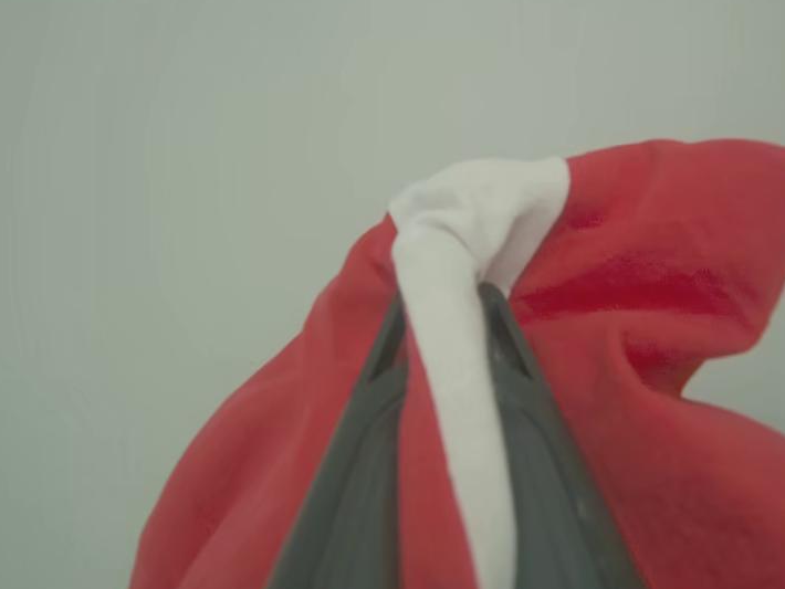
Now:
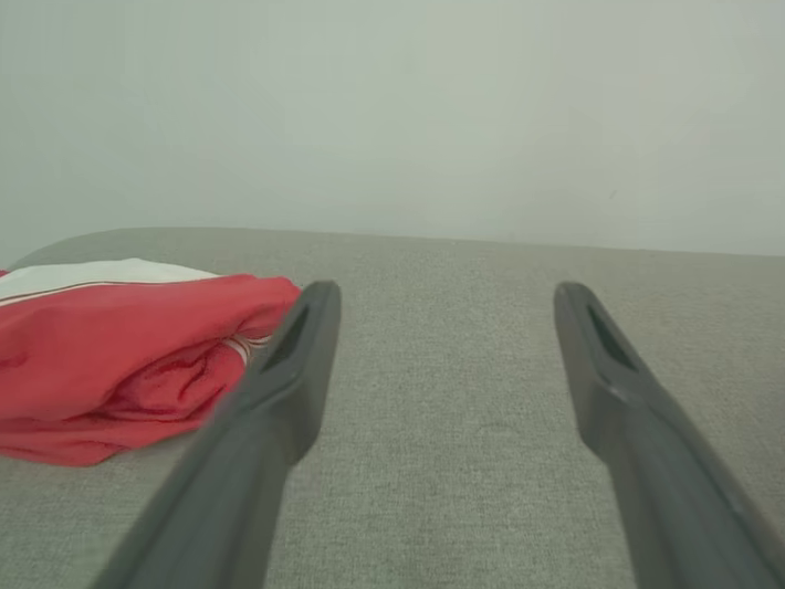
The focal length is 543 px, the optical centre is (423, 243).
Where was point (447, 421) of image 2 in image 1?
out of view
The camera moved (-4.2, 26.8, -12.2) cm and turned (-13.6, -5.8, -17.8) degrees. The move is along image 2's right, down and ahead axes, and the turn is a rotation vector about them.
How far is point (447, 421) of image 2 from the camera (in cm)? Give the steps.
Match in image 1: out of view, so can't triangulate
Depth: about 27.2 cm
